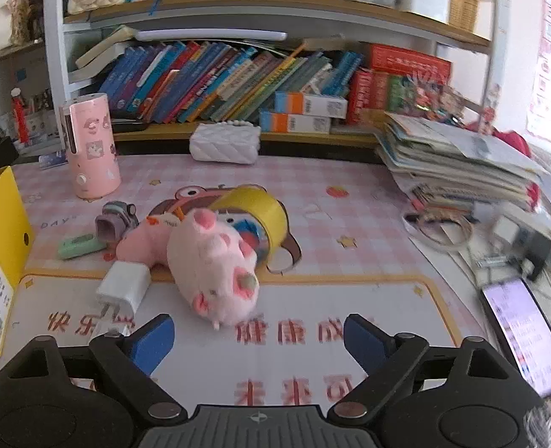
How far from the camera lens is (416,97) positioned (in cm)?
59.6

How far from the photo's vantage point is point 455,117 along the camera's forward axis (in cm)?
63.1

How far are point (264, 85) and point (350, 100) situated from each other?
0.191m

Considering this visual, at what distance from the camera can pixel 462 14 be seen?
49.9cm

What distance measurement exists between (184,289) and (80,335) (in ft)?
0.384

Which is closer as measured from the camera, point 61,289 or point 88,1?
point 61,289

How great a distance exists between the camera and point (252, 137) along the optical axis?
22.06 inches

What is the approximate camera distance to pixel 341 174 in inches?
22.76

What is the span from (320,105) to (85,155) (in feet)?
1.482

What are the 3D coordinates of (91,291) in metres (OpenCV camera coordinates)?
(-0.200, 0.071, 0.296)

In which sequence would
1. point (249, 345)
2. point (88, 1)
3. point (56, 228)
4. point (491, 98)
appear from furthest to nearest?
point (491, 98), point (88, 1), point (56, 228), point (249, 345)

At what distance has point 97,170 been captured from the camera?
17.31 inches

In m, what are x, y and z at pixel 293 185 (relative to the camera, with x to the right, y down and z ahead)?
(0.030, -0.064, 0.524)

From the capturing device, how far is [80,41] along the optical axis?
22.59 inches

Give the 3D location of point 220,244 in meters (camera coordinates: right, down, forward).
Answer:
(-0.046, 0.018, 0.266)

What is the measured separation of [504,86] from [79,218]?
1.296m

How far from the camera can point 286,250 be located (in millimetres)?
381

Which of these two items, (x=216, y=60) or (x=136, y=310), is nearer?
(x=136, y=310)

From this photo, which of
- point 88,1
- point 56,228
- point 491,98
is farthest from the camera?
point 491,98

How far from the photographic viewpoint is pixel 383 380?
65mm

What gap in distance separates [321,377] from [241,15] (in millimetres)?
727

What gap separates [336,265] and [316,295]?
2.24 inches

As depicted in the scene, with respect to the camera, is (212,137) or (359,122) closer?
(212,137)
